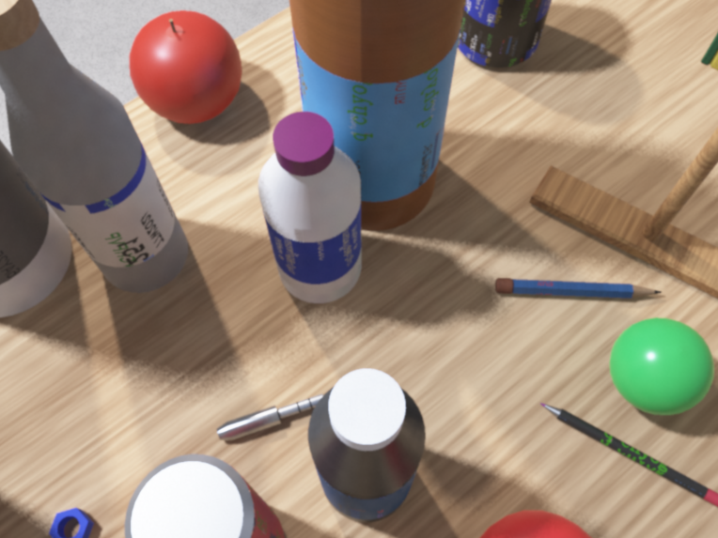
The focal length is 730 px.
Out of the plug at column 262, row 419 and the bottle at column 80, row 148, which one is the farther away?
The plug
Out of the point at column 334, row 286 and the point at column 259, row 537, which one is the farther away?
The point at column 334, row 286
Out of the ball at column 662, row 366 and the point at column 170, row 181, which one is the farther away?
The point at column 170, row 181
